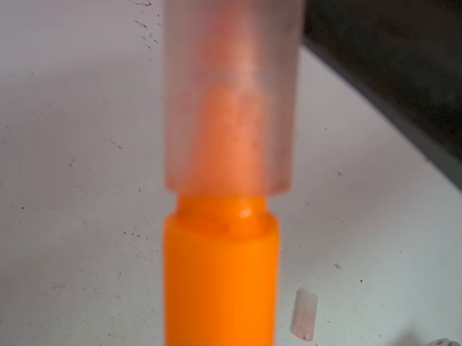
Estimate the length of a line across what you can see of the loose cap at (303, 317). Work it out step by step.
Real size ≈ 4.1 cm
Edge pixels: (301, 339), (307, 290)
Size in the image = √((307 - 301)² + (339 - 290)²) = 49 px
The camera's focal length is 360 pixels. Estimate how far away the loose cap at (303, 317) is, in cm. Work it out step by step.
Distance = focal length · real size / size in the image = 360 · 4.1 / 49 = 30.1 cm
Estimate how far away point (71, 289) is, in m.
0.259
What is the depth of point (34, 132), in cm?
31.7
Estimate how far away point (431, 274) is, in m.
0.407
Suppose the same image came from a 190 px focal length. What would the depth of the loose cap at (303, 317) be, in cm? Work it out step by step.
Distance = focal length · real size / size in the image = 190 · 4.1 / 49 = 15.9 cm
